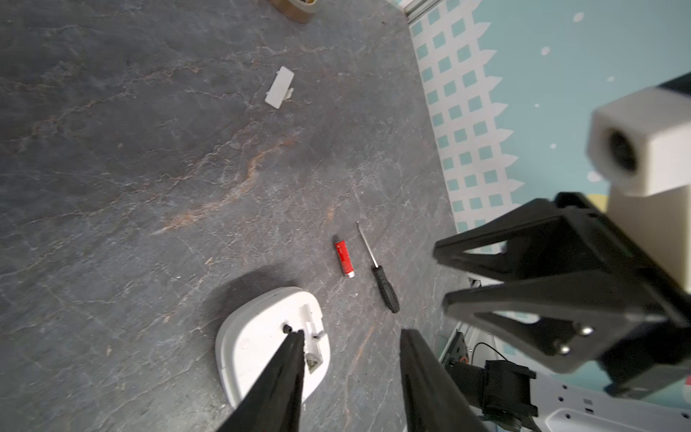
end effector tip to the black-handled screwdriver located at x=387, y=291 distance - 28.3 cm
the red battery located at x=342, y=249 separation from fingertips - 21.8 cm
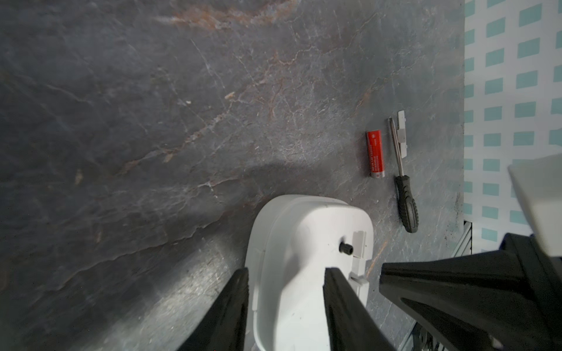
end effector tip to the battery located at x=373, y=135 distance - 16.3 cm
the slim black-handled screwdriver located at x=407, y=204 separation from fingertips - 22.1 cm
